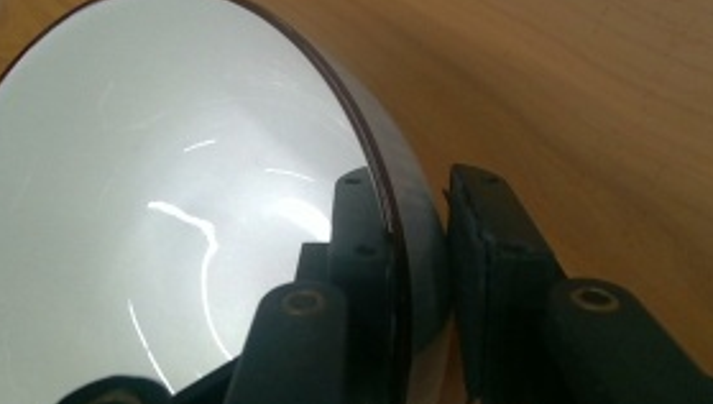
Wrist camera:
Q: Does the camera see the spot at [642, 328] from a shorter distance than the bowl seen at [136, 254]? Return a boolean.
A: true
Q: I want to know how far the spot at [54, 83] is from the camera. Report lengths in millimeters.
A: 140
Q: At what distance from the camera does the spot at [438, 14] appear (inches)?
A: 5.8
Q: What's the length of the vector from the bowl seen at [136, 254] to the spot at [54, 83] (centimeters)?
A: 5.4
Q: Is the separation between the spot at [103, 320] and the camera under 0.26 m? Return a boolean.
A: true
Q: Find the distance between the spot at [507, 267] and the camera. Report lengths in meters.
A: 0.074
